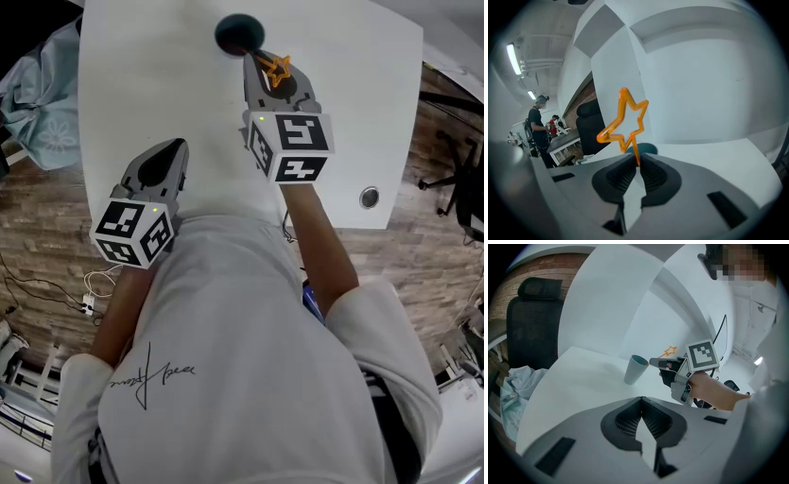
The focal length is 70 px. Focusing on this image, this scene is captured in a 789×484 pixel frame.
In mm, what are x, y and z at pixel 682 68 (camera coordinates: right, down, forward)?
(253, -298, 327)

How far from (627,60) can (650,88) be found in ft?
0.641

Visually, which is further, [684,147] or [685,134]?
[685,134]

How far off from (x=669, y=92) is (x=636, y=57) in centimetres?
27.2

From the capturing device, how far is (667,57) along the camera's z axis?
0.338 metres

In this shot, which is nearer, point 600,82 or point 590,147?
point 600,82

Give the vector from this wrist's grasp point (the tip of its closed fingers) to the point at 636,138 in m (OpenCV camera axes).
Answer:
(-0.005, 0.062, 0.305)

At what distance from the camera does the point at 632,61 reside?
0.285 metres

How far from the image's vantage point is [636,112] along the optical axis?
360mm

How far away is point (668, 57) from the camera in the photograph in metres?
0.339

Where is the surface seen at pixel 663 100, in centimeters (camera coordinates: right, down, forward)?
(15.9, -12.6, 44.2)

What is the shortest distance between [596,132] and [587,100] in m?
0.615

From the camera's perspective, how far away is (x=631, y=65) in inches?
11.57

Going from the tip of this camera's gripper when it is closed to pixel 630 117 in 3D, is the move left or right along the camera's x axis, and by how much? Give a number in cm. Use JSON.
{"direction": "left", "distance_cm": 4.1}

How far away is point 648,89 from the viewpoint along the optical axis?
344 mm

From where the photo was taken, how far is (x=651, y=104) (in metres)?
0.362

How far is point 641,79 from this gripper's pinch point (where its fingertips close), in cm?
30.1

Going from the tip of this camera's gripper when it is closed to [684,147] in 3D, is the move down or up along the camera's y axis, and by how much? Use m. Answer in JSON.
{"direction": "down", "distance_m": 0.070}

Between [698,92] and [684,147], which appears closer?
[684,147]

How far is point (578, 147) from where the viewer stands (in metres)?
1.991

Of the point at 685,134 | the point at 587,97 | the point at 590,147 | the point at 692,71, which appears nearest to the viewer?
the point at 692,71

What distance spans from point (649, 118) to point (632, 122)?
0.109 metres

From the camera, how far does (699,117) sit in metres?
0.362

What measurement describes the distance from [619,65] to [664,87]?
0.966 feet

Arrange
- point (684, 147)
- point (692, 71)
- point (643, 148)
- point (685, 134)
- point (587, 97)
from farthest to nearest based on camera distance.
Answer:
point (587, 97), point (685, 134), point (692, 71), point (684, 147), point (643, 148)

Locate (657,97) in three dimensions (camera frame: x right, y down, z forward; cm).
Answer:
(12.2, -14.4, 45.6)

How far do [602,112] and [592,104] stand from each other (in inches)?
10.75
